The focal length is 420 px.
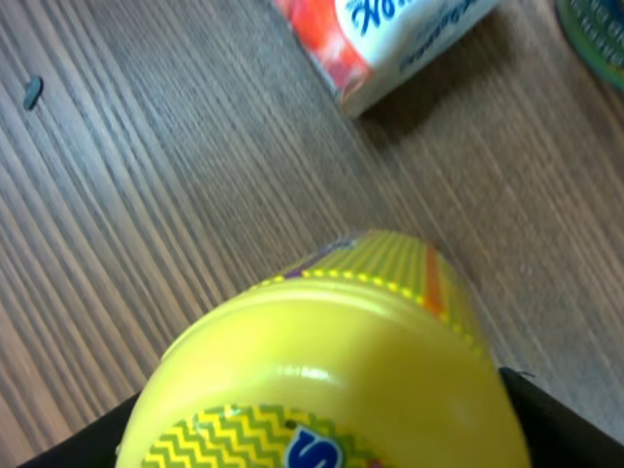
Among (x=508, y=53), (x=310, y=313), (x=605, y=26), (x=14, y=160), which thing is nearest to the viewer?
(x=310, y=313)

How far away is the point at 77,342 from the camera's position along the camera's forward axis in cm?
16.8

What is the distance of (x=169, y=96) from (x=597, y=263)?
0.477 ft

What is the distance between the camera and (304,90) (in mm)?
133

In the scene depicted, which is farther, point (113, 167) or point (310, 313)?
point (113, 167)

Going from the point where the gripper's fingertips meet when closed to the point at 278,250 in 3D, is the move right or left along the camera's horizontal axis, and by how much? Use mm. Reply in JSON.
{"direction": "left", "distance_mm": 18}

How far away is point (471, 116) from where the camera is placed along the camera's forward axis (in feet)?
0.398

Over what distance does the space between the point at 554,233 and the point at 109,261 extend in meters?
0.151

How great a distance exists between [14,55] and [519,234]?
0.185m

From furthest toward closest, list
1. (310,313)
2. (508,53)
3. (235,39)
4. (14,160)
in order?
(14,160) → (235,39) → (508,53) → (310,313)

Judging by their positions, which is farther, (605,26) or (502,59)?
(502,59)

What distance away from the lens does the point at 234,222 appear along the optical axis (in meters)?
0.145

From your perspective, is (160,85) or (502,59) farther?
(160,85)

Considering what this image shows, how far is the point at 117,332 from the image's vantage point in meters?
0.163

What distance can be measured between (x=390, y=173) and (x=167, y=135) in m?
0.077

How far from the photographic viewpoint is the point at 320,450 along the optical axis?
48 millimetres

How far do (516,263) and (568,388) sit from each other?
0.042 metres

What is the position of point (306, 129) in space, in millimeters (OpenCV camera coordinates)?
(-2, -33, 135)

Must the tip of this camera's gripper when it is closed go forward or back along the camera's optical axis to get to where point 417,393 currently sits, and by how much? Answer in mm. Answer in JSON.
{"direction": "back", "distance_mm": 43}

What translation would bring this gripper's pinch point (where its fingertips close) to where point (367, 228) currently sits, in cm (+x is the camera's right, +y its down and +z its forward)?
(1.1, -3.6, 3.9)

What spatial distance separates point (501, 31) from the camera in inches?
4.59

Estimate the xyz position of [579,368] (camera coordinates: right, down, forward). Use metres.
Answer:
(0.081, 0.041, 0.122)

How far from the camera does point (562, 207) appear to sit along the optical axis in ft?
0.386

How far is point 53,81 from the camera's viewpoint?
0.157 metres

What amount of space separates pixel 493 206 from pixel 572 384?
0.197ft

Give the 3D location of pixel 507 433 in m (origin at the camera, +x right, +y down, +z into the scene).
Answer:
(0.028, 0.028, 0.058)

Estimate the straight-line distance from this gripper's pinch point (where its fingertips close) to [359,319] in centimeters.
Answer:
4.6
